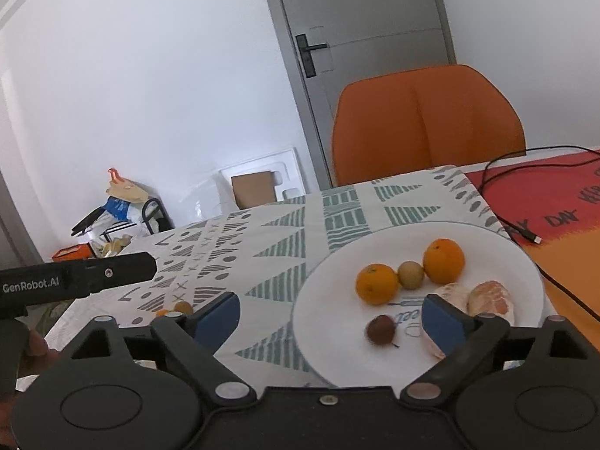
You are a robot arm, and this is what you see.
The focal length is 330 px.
[request] The small greenish-brown fruit located at column 409, row 273 would vanish from the frame earliest under a pan in which direction, right or left?
[reply] left
[request] Which of the image's two halves, right or left, should you print if you want the small greenish-brown fruit located at column 409, row 273 out of the print?
[reply] left
